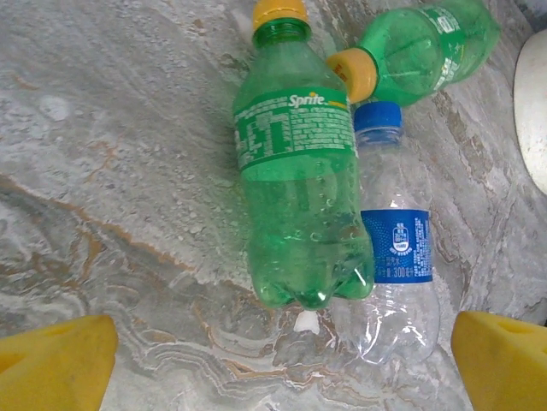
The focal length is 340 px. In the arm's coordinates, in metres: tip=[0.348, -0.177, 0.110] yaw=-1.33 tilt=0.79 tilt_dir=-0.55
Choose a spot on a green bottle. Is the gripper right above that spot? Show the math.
Green bottle: at (310, 247)
Going straight down, the gripper lands at: (174, 286)
Error right in the image ≈ 0.042 m
Error up in the image ≈ 0.021 m
Image right, in the arm's axes = (cos(yaw), sin(yaw)) = (cos(-1.33), sin(-1.33)) = (0.238, -0.971)
Image up, in the arm's axes = (-sin(yaw), cos(yaw)) = (0.971, 0.238)
Move = error right × image right + error up × image up = 0.042 × (0.238, -0.971) + 0.021 × (0.971, 0.238) = (0.030, -0.036) m
Target = tip + move = (0.348, -0.177) + (0.030, -0.036) = (0.378, -0.213) m
Length of the move = √(0.030² + (-0.036)²) = 0.047 m
Lined up (within 0.02 m)? 0.047 ≥ 0.02, so no
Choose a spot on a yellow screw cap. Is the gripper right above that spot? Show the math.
Yellow screw cap: at (354, 66)
Going straight down, the gripper lands at: (174, 286)
Error right in the image ≈ 0.081 m
Error up in the image ≈ 0.119 m
Image right, in the arm's axes = (cos(yaw), sin(yaw)) = (cos(-1.33), sin(-1.33)) = (0.238, -0.971)
Image up, in the arm's axes = (-sin(yaw), cos(yaw)) = (0.971, 0.238)
Move = error right × image right + error up × image up = 0.081 × (0.238, -0.971) + 0.119 × (0.971, 0.238) = (0.135, -0.050) m
Target = tip + move = (0.348, -0.177) + (0.135, -0.050) = (0.483, -0.227) m
Length of the move = √(0.135² + (-0.050)²) = 0.144 m
Lined up (within 0.02 m)? 0.144 ≥ 0.02, so no
